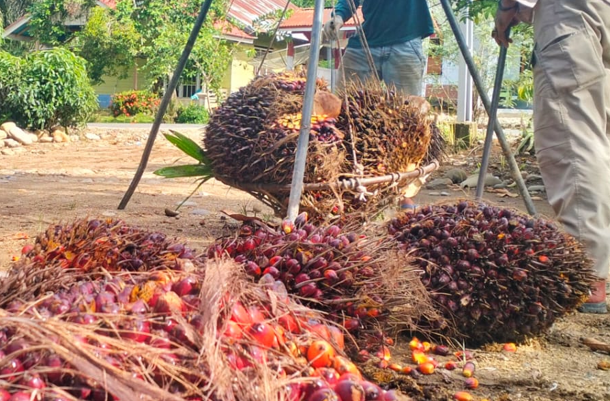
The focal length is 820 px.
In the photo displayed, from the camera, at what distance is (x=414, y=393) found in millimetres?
2585

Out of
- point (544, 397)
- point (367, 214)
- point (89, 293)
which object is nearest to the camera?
point (89, 293)

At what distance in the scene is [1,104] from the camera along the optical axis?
14.0 meters

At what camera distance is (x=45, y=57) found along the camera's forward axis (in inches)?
580

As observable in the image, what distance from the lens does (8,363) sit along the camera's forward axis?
1280 mm

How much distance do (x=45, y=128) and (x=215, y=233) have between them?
10632 millimetres

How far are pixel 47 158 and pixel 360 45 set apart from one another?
23.6 ft

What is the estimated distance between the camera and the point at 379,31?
17.1 feet

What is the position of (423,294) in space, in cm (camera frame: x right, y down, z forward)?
(40, 32, 283)

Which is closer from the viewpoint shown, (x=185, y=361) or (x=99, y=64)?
(x=185, y=361)

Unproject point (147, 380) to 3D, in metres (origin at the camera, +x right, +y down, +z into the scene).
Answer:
(-0.25, 0.29, 1.29)

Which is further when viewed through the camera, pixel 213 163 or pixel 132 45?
pixel 132 45

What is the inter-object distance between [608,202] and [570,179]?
20 centimetres

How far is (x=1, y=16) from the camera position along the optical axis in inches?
1314

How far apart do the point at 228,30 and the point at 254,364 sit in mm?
26305

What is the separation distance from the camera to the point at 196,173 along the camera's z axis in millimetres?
4215

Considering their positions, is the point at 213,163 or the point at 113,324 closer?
the point at 113,324

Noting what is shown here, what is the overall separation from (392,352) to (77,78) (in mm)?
13101

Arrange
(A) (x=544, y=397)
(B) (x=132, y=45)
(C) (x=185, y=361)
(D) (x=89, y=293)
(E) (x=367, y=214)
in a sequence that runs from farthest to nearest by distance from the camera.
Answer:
1. (B) (x=132, y=45)
2. (E) (x=367, y=214)
3. (A) (x=544, y=397)
4. (D) (x=89, y=293)
5. (C) (x=185, y=361)

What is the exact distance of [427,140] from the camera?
4.24 metres

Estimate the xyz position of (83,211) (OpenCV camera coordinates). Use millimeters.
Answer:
(-1582, 75, 5768)

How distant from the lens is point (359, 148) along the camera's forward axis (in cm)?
398

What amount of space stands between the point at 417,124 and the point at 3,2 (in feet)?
113
